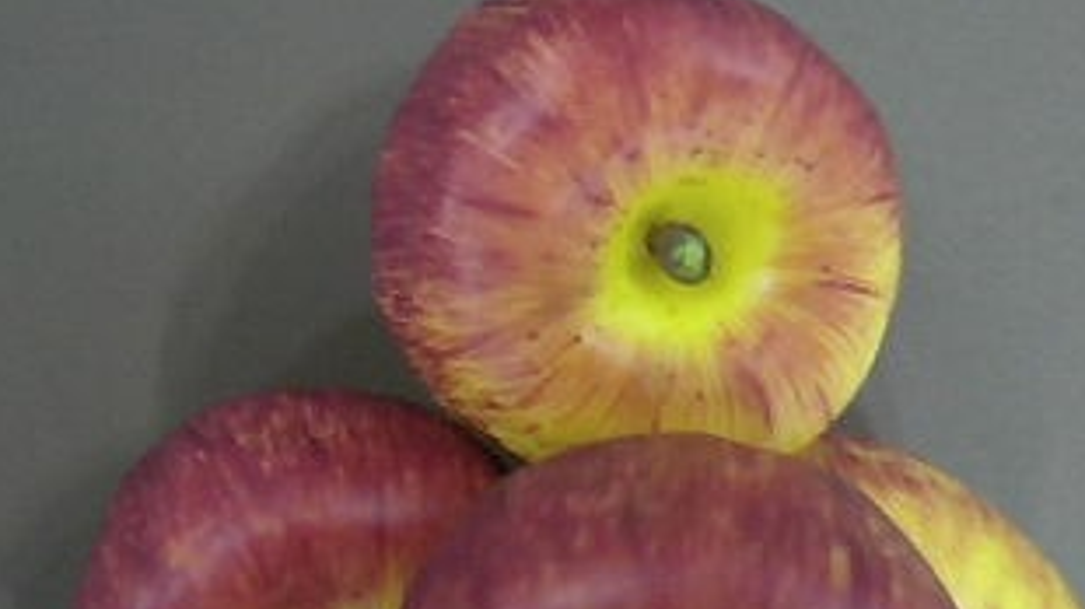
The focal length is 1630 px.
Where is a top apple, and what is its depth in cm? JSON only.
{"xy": [631, 187], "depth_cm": 21.3}
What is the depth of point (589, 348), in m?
0.216
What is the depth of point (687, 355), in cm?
21.7
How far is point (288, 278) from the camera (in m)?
0.269
